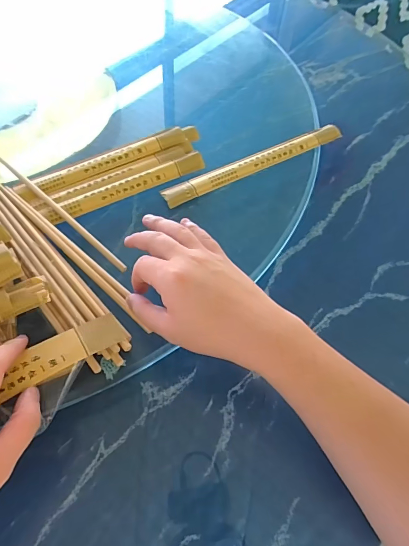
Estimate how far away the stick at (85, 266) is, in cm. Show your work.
Opposite edges: (0, 184), (151, 331)
Actual size ≈ 22.4 cm
Size in the image = sqrt((151 - 0)^2 + (331 - 184)^2) = 211 px
Focal length ≈ 360 px
Distance = focal length * actual size / size in the image = 360 * 22.4 / 211 = 38.2 cm
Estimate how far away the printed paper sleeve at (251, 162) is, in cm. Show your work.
Opposite edges: (165, 201), (337, 127)
Actual size ≈ 24.1 cm
Size in the image = sqrt((337 - 165)^2 + (201 - 127)^2) = 187 px
Distance = focal length * actual size / size in the image = 360 * 24.1 / 187 = 46.4 cm
